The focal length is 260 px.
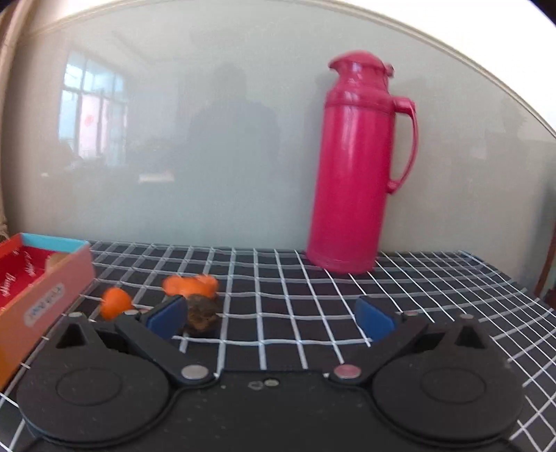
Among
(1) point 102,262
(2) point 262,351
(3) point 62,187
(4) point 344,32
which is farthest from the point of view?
(3) point 62,187

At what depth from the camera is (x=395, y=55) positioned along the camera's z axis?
1.397 feet

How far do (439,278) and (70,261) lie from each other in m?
0.598

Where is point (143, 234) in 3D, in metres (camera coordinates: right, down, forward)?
(-0.270, -0.004, 0.497)

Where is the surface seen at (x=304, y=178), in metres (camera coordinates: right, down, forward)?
(0.064, -0.115, 0.498)

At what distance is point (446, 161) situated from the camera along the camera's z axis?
1.684ft

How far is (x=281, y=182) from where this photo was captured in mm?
496

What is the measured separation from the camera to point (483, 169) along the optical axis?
0.530m

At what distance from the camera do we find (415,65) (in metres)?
0.435

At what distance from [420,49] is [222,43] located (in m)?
0.461

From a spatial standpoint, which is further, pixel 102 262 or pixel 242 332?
pixel 102 262

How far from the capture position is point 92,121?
16.18 inches

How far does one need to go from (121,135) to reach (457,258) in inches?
32.38

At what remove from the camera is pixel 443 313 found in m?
0.307

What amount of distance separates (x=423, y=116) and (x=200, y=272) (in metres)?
0.572

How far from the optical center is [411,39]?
0.412 metres

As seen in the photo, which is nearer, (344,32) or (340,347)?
(340,347)
